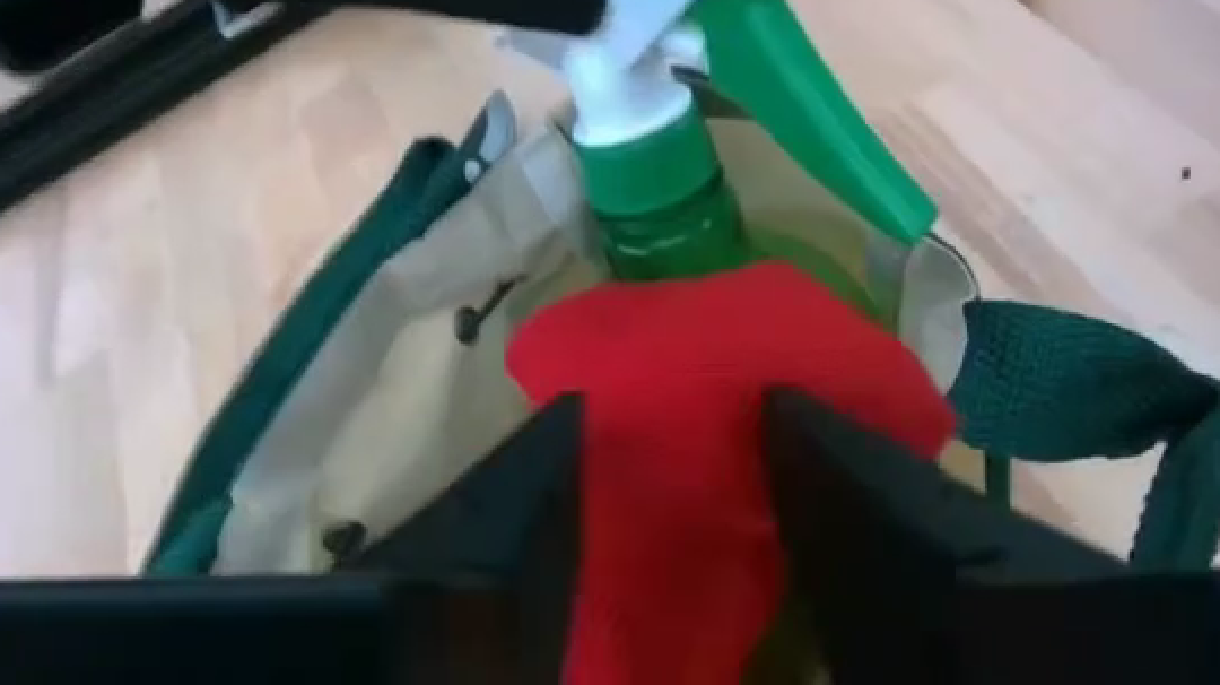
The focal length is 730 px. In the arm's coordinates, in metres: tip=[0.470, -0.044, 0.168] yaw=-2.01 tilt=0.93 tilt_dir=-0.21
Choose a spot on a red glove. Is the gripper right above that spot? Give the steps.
Red glove: at (719, 360)
Where the gripper would land: (668, 412)
Error right in the picture ≈ 0.010 m
Error up in the picture ≈ 0.006 m
Picture right, in the arm's axes = (cos(yaw), sin(yaw)) = (cos(-2.01), sin(-2.01)) = (-0.425, -0.905)
Picture up, in the arm's axes = (-sin(yaw), cos(yaw)) = (0.905, -0.425)
Move = error right × picture right + error up × picture up = 0.010 × (-0.425, -0.905) + 0.006 × (0.905, -0.425) = (0.001, -0.012) m
Target = tip + move = (0.470, -0.044) + (0.001, -0.012) = (0.471, -0.056) m
Distance to move = √(0.001² + (-0.012)²) = 0.012 m
Lined up (within 0.02 m)? 0.012 < 0.02, so yes
